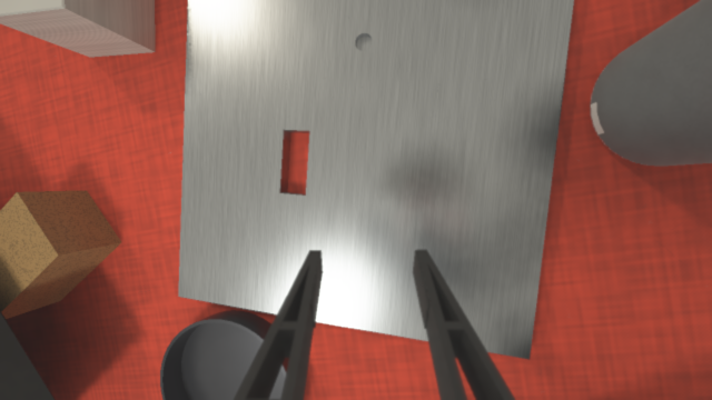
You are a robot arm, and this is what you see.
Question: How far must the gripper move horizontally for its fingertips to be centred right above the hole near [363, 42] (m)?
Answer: about 0.09 m

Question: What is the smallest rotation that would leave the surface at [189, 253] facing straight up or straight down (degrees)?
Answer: about 0 degrees

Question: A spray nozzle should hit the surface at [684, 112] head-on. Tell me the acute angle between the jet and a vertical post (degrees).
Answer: about 90 degrees

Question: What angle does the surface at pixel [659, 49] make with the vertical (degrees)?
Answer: about 1 degree

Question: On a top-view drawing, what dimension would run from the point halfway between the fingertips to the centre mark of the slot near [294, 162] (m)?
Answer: about 0.06 m

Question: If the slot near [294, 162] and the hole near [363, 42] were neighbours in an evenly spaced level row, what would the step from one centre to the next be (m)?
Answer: about 0.07 m

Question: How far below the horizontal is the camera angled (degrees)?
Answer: about 77 degrees

